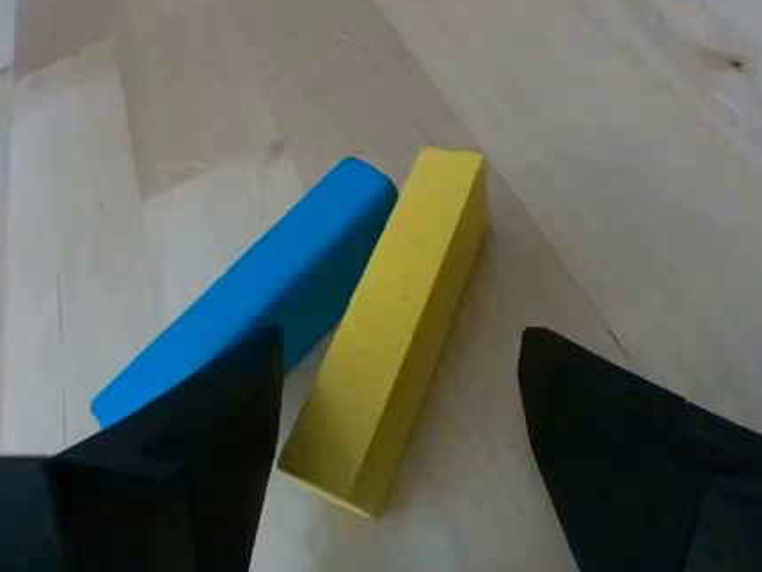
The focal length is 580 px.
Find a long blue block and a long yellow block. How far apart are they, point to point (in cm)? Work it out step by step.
Long blue block: pixel (285, 288), depth: about 11.3 cm
Long yellow block: pixel (345, 448), depth: about 9.4 cm
Difference across the image: about 2.8 cm
Depth difference = 11.3 - 9.4 = 1.9 cm
Straight-line distance = sqrt(difference across the image^2 + depth difference^2) = sqrt(2.8^2 + 1.9^2) = 3.4 cm
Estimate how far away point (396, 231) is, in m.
0.113
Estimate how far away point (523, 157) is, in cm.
14.4
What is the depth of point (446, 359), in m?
0.122
